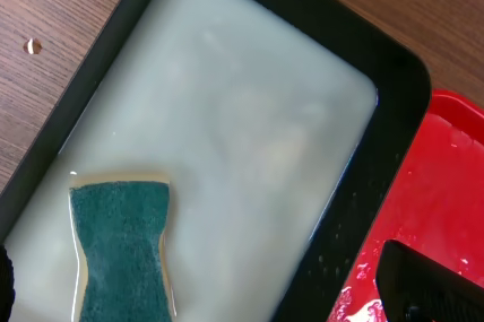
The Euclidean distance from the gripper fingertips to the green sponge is 4 inches.
